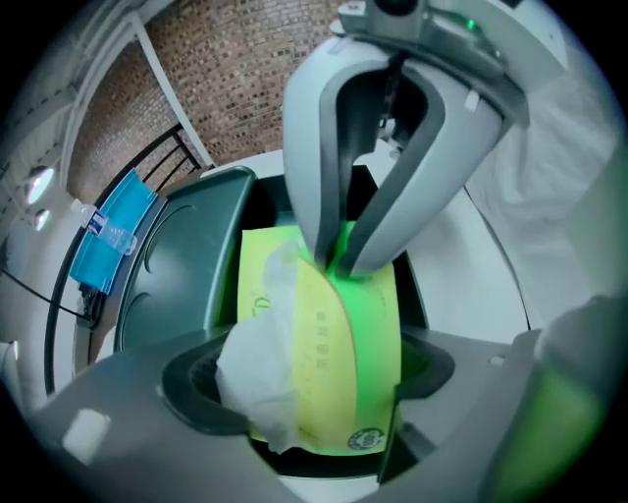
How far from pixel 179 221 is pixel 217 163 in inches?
89.00

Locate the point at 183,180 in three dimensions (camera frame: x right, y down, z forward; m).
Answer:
(-0.454, -0.240, 0.386)

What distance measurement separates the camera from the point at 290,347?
6.2 cm

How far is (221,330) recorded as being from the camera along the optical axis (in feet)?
0.26

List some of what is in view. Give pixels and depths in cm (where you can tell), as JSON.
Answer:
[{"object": "white tissue", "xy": [258, 369]}, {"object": "open dark green container", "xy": [181, 275], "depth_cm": 9.4}, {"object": "yellow-green tissue pack", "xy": [348, 344], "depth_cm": 6.1}]

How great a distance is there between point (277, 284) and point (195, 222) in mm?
111

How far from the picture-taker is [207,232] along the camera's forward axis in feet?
0.36

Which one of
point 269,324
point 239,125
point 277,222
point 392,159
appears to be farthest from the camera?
point 239,125

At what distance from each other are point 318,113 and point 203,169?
534 mm

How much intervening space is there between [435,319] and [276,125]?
199.6 centimetres

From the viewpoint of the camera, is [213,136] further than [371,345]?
Yes

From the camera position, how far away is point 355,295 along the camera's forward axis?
0.244 ft

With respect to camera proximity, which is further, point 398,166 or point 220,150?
point 220,150

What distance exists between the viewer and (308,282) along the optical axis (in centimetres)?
7.8

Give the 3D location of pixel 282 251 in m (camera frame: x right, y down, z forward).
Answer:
(-0.020, 0.001, 0.093)

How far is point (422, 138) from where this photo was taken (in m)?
0.04

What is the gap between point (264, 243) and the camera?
100mm

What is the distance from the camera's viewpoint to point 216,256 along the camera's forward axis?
98 millimetres
